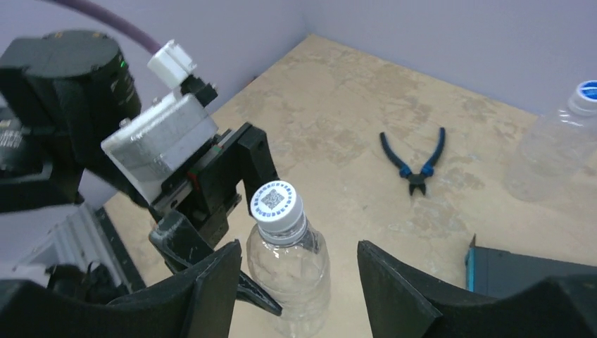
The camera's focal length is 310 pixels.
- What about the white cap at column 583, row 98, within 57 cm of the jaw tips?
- yes
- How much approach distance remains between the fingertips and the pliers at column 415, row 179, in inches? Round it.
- 11 in
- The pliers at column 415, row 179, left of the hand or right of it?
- right
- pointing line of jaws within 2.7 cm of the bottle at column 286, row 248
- no
